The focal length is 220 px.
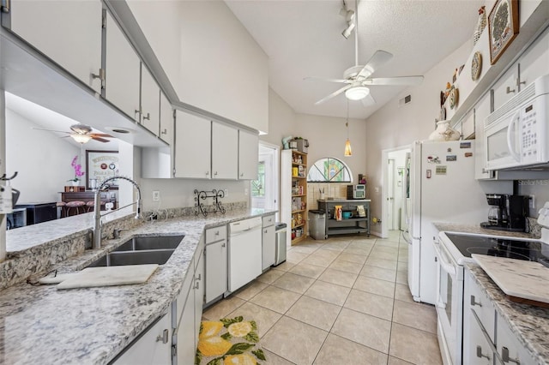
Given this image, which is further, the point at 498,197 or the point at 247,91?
the point at 247,91

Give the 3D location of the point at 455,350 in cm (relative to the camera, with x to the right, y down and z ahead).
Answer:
(104, 97, 126)

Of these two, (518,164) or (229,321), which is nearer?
(518,164)

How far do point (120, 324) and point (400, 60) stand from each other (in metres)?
4.18

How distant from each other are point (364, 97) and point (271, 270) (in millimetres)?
2663

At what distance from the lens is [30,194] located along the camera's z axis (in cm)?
236

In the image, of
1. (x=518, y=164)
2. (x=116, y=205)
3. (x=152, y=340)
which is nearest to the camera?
(x=152, y=340)

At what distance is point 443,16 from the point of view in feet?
7.98

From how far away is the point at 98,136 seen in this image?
102 inches

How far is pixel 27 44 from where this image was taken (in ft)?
2.19

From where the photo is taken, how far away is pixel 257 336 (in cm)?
183

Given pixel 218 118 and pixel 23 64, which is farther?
pixel 218 118

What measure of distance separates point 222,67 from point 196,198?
164cm

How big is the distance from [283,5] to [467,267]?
111 inches

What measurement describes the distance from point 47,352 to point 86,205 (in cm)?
294

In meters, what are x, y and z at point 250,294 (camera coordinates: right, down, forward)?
(-0.28, 1.30, 2.52)

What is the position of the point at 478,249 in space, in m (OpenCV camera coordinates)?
(1.29, 0.43, 1.38)

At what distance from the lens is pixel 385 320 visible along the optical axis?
204 centimetres

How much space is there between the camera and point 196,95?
2266 millimetres

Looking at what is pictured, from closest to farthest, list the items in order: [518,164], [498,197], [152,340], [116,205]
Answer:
[152,340]
[518,164]
[498,197]
[116,205]

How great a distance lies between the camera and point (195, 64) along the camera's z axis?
2229 mm

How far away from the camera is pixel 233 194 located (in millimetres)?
3400

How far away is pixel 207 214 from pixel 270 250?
1029 millimetres
